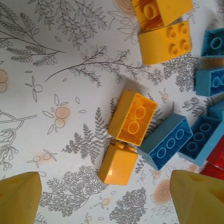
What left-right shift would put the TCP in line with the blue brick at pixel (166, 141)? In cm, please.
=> Right: 7.1 cm.
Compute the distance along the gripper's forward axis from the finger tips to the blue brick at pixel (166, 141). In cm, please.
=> 10.2 cm.
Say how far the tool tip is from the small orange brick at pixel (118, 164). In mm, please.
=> 99 mm.
